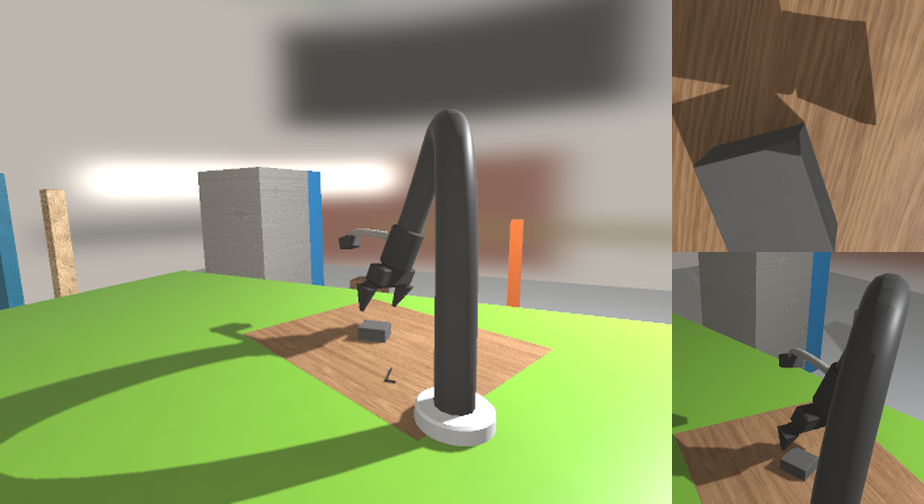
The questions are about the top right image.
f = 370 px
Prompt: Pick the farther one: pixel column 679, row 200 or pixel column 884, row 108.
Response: Pixel column 679, row 200

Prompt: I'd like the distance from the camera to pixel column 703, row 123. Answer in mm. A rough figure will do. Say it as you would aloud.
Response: One hundred seventy-three millimetres

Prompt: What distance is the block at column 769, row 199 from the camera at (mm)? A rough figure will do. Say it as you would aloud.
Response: One hundred fifty-two millimetres

